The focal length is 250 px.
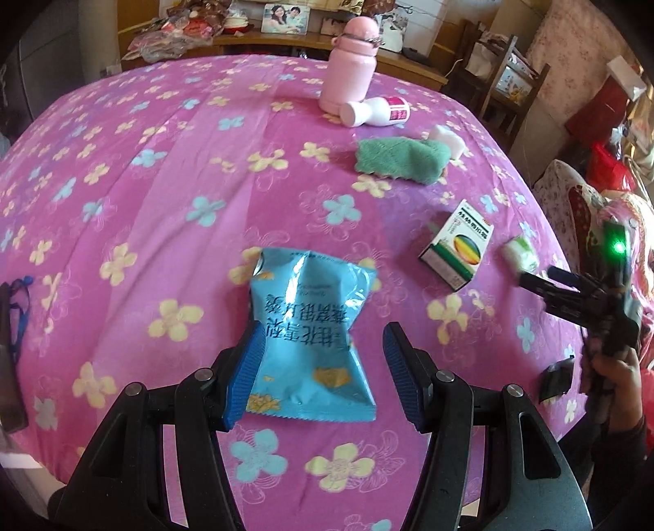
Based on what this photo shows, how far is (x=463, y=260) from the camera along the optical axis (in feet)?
0.66

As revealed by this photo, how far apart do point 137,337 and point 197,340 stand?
0.05 metres

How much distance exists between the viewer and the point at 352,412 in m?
0.13

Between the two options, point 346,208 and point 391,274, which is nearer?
point 391,274

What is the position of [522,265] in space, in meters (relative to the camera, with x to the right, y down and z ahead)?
(0.240, -0.002, 0.235)

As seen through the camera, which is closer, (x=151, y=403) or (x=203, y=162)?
(x=151, y=403)

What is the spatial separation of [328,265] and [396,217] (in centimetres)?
11.5

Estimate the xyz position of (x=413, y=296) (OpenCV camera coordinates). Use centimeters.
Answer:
(7.7, 2.5, 20.5)

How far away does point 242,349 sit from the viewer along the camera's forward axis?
94 mm

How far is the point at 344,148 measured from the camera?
29.5 cm

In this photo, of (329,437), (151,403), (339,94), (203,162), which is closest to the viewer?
(151,403)

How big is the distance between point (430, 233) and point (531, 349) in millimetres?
183

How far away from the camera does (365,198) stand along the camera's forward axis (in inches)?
9.97

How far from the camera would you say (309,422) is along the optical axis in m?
0.14

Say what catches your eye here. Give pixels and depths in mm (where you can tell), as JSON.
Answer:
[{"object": "chair", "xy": [502, 67]}, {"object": "pack", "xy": [521, 253], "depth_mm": 240}, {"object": "green cloth", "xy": [403, 159], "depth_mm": 259}, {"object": "pink flask", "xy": [350, 68], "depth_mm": 267}, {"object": "blue snack wrapper", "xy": [311, 331], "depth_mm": 154}, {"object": "white block", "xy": [448, 141]}]

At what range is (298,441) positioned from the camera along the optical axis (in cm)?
13.5

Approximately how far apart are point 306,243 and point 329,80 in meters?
0.27

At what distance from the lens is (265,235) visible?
0.21 m
